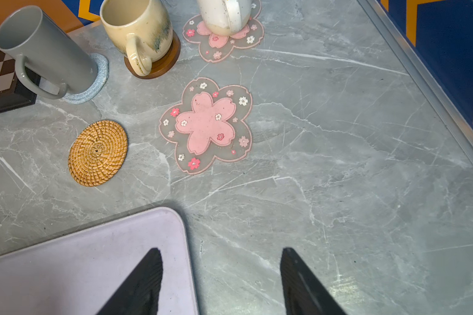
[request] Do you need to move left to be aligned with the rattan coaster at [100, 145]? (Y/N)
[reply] Y.
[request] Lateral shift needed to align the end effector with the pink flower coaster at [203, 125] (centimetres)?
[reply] 3.0 centimetres to the left.
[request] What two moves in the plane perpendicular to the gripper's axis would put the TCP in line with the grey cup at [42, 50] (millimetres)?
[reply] 269 millimetres to the left, 62 millimetres up.
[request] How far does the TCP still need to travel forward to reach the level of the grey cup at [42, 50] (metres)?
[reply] Around 0.270 metres.
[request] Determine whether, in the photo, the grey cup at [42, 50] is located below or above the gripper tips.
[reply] Above.
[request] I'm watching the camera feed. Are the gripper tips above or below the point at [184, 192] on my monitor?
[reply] Below.
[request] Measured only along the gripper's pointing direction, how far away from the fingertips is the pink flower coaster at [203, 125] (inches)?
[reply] Around 9.5 inches.
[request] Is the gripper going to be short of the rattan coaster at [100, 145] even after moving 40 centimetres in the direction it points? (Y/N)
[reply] N.
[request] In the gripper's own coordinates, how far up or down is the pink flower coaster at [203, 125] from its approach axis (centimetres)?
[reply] 3.8 centimetres down.
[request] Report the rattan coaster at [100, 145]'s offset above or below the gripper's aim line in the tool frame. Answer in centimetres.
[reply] 7.6 centimetres down.
